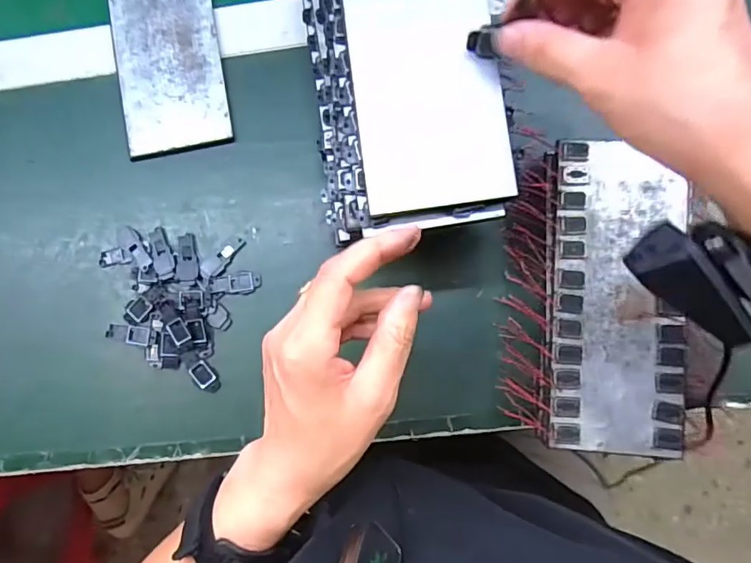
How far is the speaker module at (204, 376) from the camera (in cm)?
37.1
